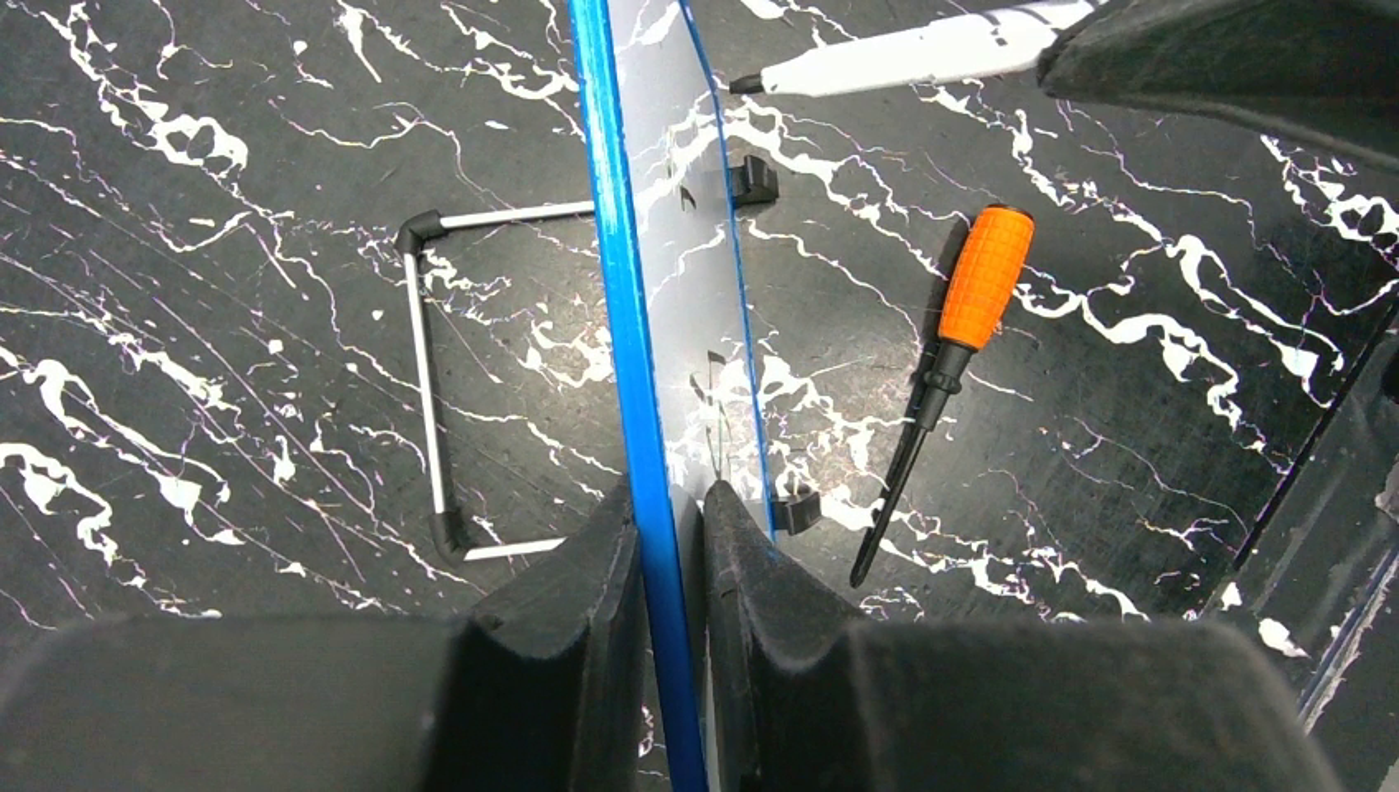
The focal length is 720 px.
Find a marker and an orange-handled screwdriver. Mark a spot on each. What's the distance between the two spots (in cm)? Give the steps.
Marker: pixel (974, 45), depth ≈ 11.5 cm
Orange-handled screwdriver: pixel (1003, 230), depth ≈ 30.5 cm
Offset across the image ≈ 9.1 cm
Depth offset = 30.5 − 11.5 = 19.0 cm
Straight-line distance = √(offset across the image² + depth offset²) = √(9.1² + 19.0²) = 21.1 cm
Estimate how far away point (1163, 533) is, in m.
0.344
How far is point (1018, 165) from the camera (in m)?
0.335
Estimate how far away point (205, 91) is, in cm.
31.9
